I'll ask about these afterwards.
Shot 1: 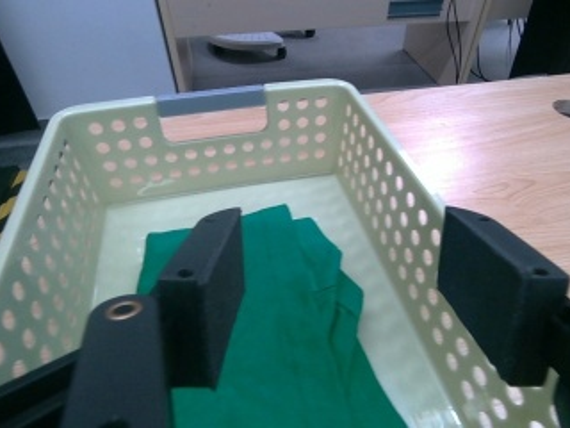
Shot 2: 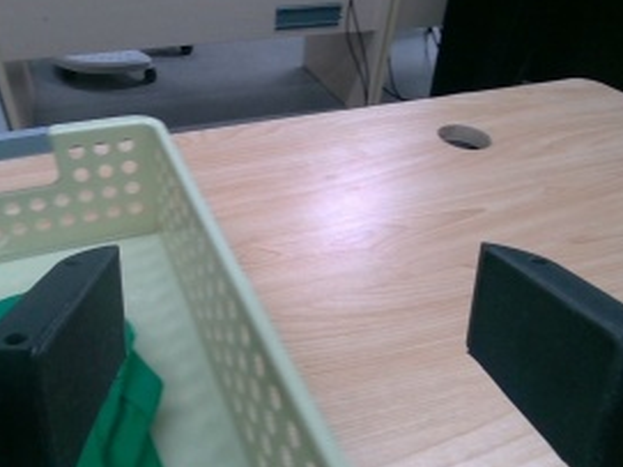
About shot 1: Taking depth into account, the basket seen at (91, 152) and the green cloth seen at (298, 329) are 8in apart.
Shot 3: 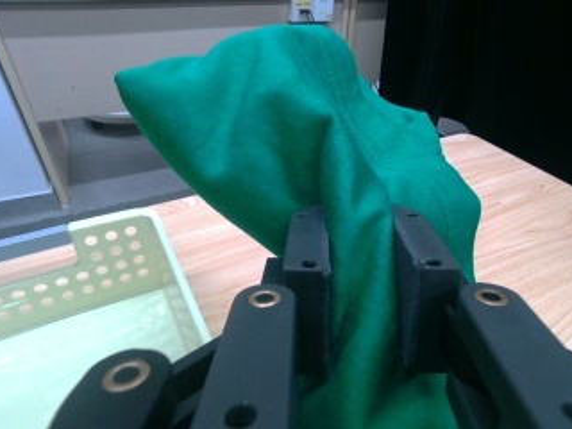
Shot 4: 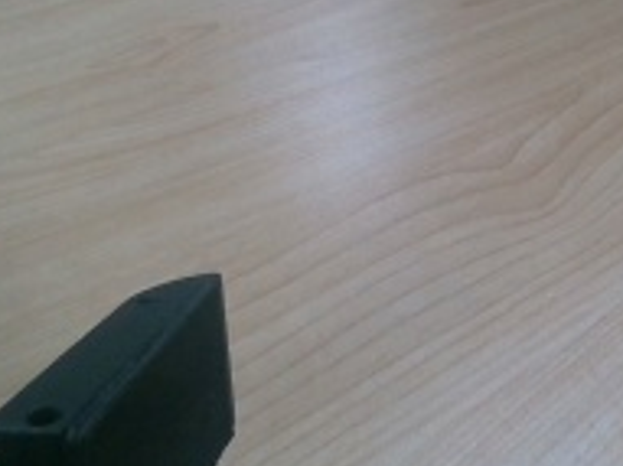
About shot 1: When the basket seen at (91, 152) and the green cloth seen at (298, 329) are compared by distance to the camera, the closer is the green cloth.
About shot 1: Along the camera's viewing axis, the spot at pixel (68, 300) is 9in out.
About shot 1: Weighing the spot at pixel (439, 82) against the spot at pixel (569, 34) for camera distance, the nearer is the spot at pixel (569, 34).
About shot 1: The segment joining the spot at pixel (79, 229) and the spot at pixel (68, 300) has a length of 2in.
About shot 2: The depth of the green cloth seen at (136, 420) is 8in.
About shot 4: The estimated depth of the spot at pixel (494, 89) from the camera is 12in.
